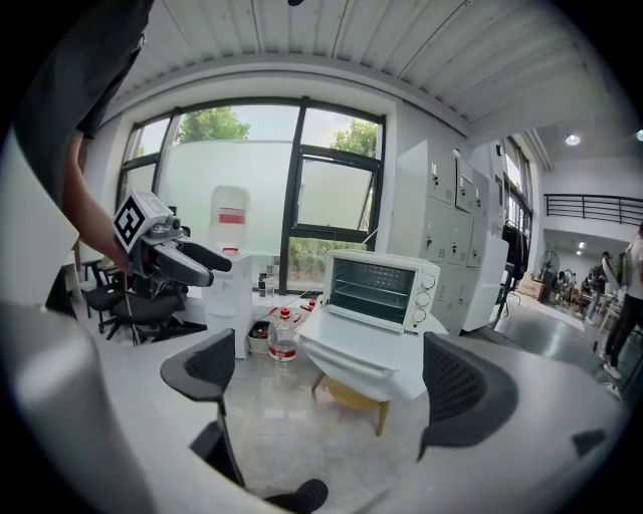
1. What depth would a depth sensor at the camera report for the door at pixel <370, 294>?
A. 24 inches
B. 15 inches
A.
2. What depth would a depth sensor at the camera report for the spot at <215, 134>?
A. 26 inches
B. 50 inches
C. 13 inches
B.
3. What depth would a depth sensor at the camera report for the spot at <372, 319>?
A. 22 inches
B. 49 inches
A.
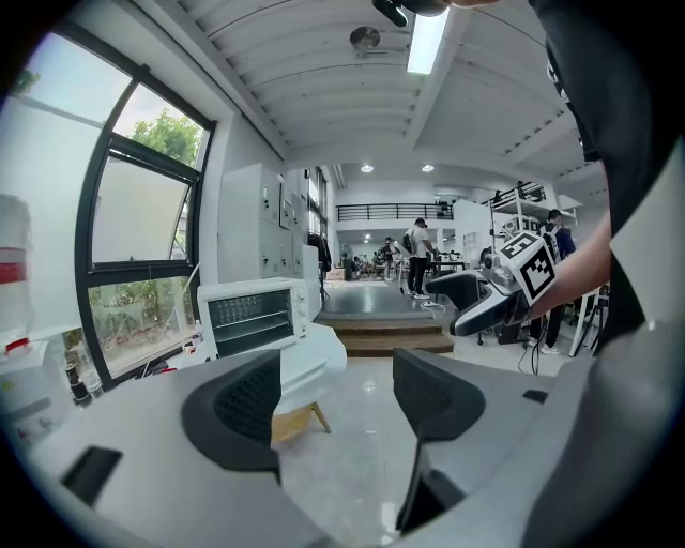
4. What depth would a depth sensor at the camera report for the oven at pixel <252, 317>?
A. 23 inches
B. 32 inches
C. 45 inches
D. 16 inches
A.
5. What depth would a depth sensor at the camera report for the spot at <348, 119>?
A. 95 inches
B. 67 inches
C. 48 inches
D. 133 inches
B.
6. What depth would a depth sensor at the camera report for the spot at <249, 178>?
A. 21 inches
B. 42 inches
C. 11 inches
B.
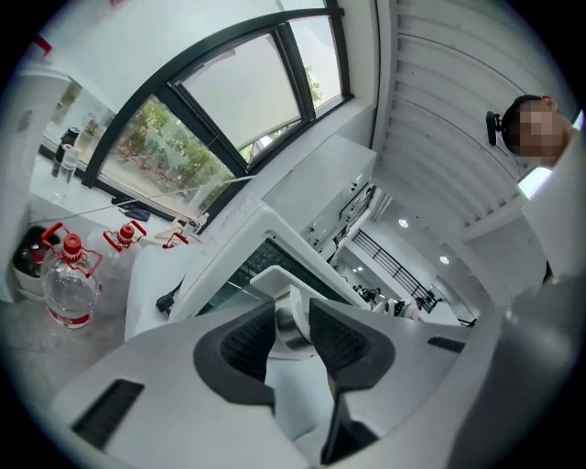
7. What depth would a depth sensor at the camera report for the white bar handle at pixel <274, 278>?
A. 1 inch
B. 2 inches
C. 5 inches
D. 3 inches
C.
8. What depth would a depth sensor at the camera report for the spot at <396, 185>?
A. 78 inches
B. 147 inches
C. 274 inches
A.
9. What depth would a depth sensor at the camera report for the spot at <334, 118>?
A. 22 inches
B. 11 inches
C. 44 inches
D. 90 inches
C.
